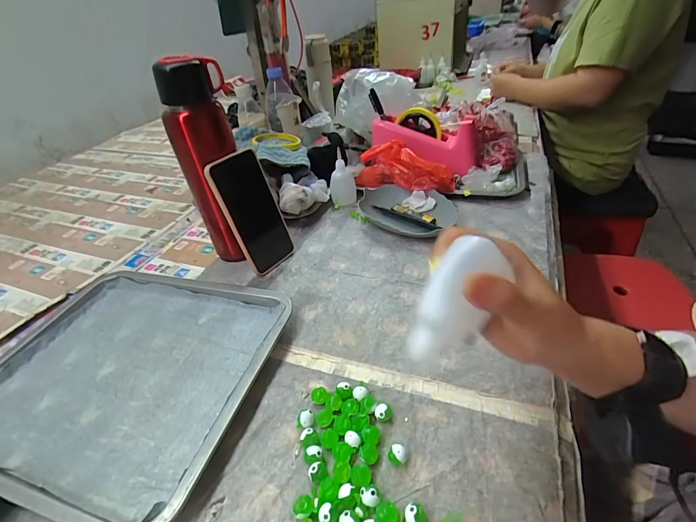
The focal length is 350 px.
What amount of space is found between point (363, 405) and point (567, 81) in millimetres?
918

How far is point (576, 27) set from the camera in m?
0.819

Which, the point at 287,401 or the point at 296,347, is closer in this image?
the point at 287,401

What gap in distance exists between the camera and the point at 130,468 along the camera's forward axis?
1.011ft

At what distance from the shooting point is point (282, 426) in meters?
0.324

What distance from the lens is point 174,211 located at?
69.4 centimetres

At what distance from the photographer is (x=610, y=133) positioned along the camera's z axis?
0.878m

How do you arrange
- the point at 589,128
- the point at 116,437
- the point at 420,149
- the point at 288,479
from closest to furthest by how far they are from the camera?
the point at 288,479
the point at 116,437
the point at 420,149
the point at 589,128

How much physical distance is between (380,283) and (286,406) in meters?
0.194

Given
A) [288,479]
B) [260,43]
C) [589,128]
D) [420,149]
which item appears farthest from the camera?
[589,128]

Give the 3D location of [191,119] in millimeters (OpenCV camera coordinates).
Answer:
(-189, -171, 427)

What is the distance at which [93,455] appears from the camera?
1.050 feet

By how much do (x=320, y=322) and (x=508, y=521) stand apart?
0.823 ft

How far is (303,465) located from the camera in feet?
0.964

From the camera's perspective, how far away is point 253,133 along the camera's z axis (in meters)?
0.725

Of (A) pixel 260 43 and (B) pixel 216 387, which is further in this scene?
(A) pixel 260 43

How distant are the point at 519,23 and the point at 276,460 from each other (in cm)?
205.6

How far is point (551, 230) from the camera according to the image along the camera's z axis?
0.515 m

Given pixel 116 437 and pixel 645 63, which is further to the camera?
pixel 645 63

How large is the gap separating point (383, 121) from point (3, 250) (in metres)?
0.722

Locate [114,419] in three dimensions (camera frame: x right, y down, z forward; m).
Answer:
(-0.230, 0.156, 0.348)

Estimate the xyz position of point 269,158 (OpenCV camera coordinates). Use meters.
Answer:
(-0.129, -0.170, 0.586)

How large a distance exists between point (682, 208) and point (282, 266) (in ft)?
6.524
